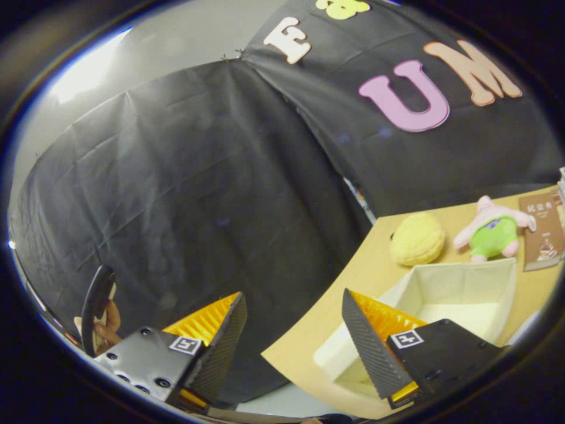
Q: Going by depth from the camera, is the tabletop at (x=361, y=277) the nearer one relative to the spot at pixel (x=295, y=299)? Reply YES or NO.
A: YES
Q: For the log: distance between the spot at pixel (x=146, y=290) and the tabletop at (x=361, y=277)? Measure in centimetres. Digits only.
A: 76.2
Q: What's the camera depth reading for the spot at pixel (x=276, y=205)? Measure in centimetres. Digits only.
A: 77.7
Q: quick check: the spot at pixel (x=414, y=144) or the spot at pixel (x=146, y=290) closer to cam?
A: spot at pixel (x=146, y=290)
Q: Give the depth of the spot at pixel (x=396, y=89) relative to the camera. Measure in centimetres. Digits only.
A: 51.8
